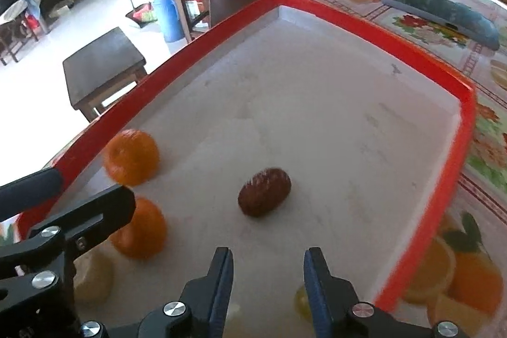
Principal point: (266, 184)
What is the position of the wrinkled brown date in cm, measured from the camera along the axes x right, y down, z forward?
(0.2, 0.3, 15.2)
